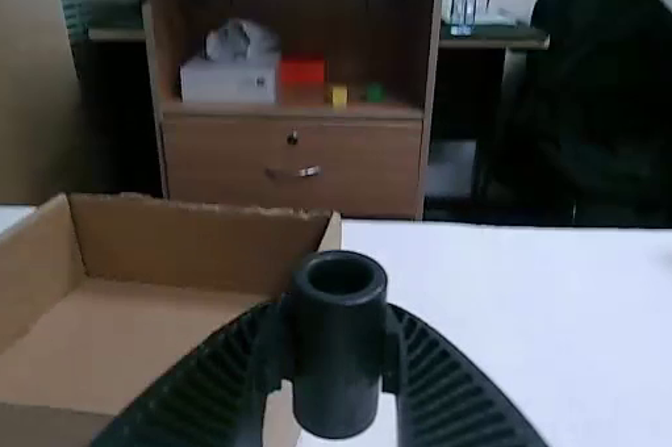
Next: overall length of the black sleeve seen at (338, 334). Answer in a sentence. Measured end to end, the black sleeve seen at (338, 334) is approximately 4.0 cm.
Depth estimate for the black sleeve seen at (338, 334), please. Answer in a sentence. Looking through the camera, the black sleeve seen at (338, 334) is about 11.6 cm away.
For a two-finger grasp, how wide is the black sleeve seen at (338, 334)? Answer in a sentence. The width across the black sleeve seen at (338, 334) works out to 1.9 cm.
